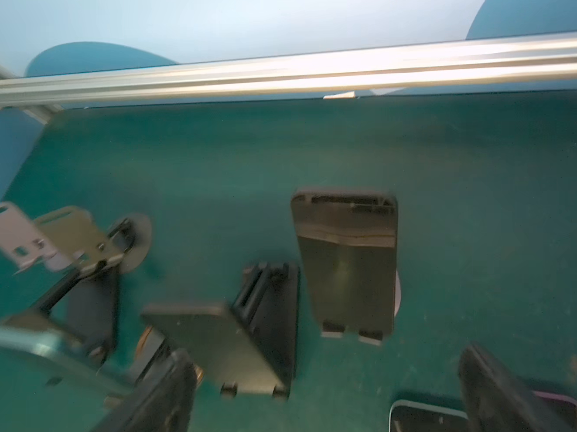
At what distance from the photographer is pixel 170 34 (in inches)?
15.86

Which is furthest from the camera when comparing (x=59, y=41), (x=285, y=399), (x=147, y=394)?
(x=59, y=41)

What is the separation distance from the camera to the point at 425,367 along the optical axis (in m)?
0.272

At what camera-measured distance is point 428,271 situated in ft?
0.982

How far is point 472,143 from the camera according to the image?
0.329m

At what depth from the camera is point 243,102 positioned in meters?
0.477

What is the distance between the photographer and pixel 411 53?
29.7 centimetres

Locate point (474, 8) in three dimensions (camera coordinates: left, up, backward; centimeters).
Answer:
(-19.3, 20.2, -27.1)

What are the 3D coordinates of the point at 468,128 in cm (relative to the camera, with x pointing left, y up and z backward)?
(-22.5, 10.2, -33.6)

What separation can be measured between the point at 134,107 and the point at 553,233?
650 millimetres

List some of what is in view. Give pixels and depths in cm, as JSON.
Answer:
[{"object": "folding stand", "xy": [272, 312], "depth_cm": 33.3}]

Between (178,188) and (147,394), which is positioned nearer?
(147,394)

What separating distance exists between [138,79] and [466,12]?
427mm

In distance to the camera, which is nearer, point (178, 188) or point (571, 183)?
point (571, 183)

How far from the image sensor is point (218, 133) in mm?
469

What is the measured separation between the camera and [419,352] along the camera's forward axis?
277 mm

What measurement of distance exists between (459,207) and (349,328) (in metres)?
0.175

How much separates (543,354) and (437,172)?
19.2 cm
